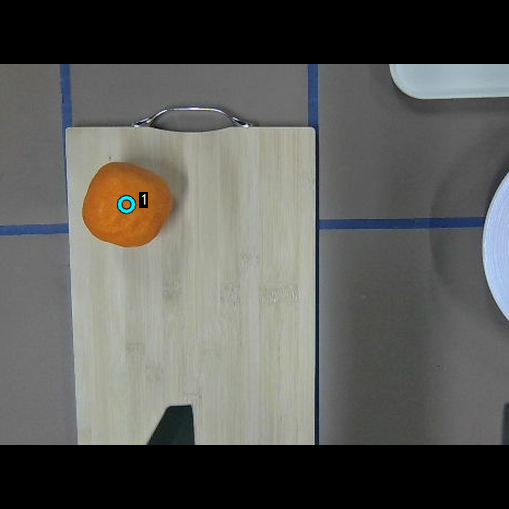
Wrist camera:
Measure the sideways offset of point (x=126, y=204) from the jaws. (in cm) left: 16.3 cm
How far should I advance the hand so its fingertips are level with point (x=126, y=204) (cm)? 27.0 cm
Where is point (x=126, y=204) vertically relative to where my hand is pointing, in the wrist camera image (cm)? up: 5.4 cm
